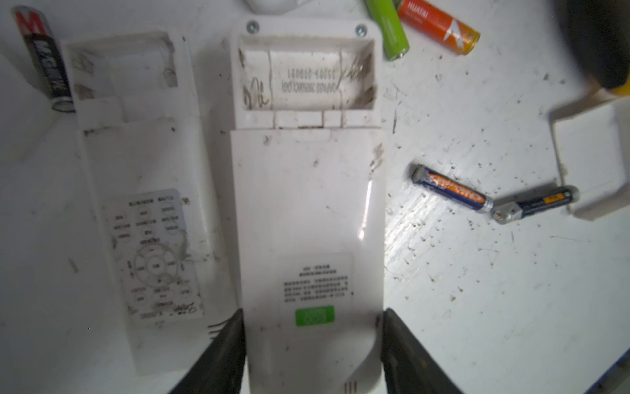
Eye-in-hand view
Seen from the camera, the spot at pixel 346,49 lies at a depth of 3.4 inches.
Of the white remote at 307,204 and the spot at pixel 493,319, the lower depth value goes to the white remote at 307,204.
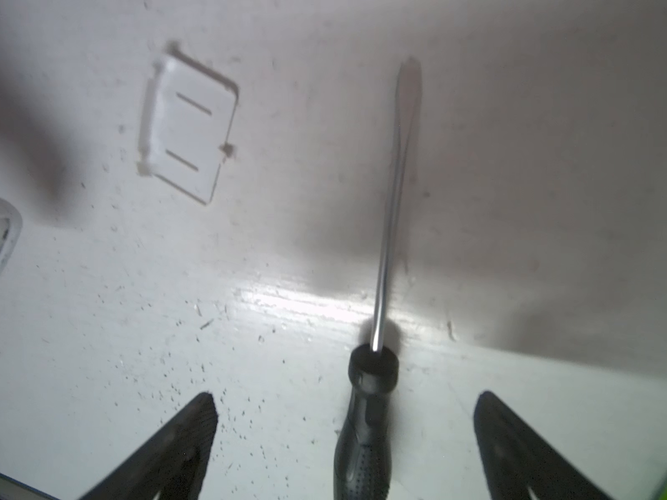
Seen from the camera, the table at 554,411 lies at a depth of 4.3 inches.
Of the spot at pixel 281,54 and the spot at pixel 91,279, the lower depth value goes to the spot at pixel 281,54.
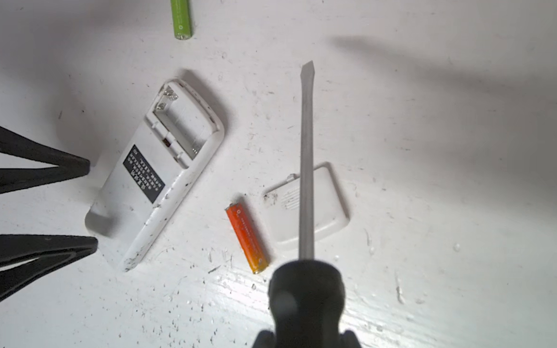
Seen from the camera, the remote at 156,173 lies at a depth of 8.6 inches.
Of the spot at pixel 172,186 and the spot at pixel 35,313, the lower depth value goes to the spot at pixel 172,186.
